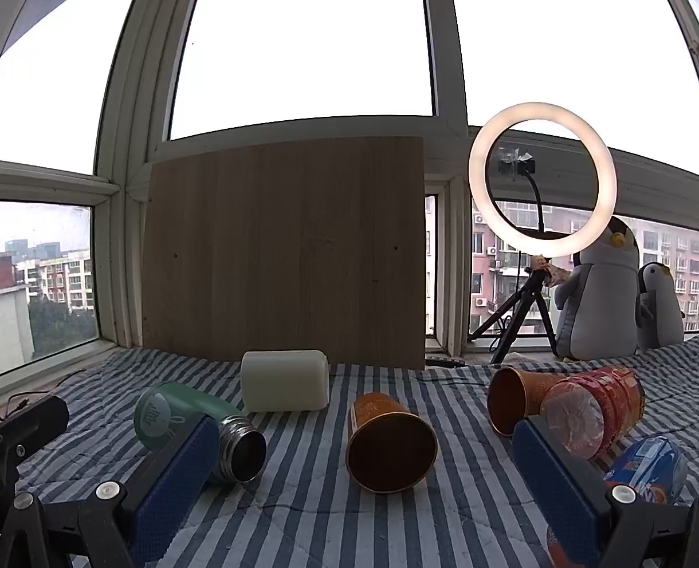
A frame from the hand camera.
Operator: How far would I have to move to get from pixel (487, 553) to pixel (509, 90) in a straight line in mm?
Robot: 790 mm
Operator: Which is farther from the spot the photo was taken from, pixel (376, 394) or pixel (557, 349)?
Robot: Pixel (557, 349)
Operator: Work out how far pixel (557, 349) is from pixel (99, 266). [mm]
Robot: 982 mm
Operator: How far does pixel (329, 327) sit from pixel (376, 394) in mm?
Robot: 273 mm
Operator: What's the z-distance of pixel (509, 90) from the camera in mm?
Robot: 622 mm
